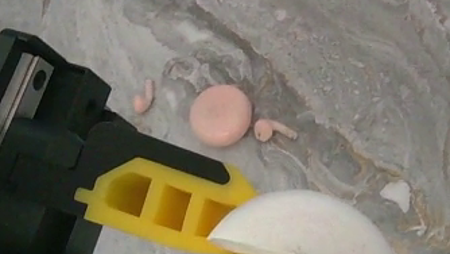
If I add a logo on one half, which half keeps it off the white fleck located at (396, 191), right or left?
Answer: left
A mislabeled point sits on the white fleck located at (396, 191) although it was supposed to mark the pink round disc located at (220, 114). Is the mistake an offset to the right or left?
Answer: right
With y pointing up, when moving the mouse from the pink round disc located at (220, 114) to the white fleck located at (396, 191), is the vertical offset positive or negative?
Answer: negative
